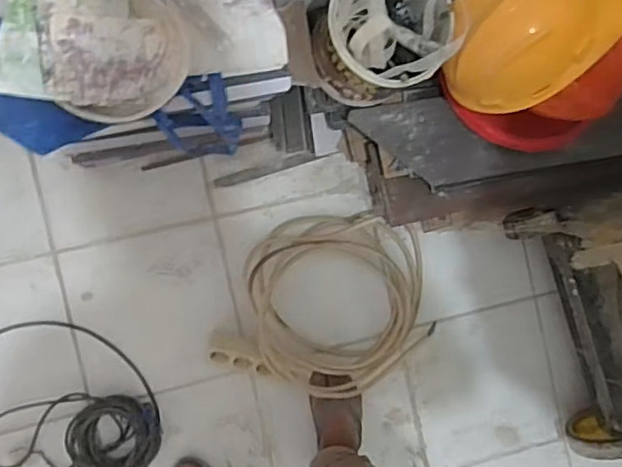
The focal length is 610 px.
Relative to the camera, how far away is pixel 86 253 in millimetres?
1161

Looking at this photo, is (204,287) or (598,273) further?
(204,287)

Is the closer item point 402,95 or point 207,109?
point 207,109

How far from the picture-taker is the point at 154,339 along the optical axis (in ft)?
3.871

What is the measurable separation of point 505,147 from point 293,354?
21.62 inches

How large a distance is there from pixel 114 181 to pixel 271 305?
38.2cm

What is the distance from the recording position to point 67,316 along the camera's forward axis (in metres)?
1.148

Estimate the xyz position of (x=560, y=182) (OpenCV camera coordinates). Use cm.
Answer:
(54.2, -11.0, 132.4)

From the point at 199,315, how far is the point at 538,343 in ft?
2.306

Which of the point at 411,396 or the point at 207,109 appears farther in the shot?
the point at 411,396

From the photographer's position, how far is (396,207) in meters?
1.135

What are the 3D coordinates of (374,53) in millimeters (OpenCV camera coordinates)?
(90, -254, 862)

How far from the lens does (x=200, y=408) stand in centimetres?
118.5

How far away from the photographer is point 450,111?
1.069m

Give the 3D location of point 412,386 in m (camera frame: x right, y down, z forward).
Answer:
(0.207, 0.312, 1.243)

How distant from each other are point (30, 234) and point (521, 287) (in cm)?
98.4

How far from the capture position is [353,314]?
122.4cm

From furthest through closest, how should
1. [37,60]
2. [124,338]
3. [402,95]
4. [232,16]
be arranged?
1. [124,338]
2. [402,95]
3. [232,16]
4. [37,60]

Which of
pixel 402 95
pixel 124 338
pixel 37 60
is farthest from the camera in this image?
pixel 124 338

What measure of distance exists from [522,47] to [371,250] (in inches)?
19.85

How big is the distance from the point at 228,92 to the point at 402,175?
1.318 ft

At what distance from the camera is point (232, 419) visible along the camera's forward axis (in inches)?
47.15

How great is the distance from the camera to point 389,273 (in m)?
1.230
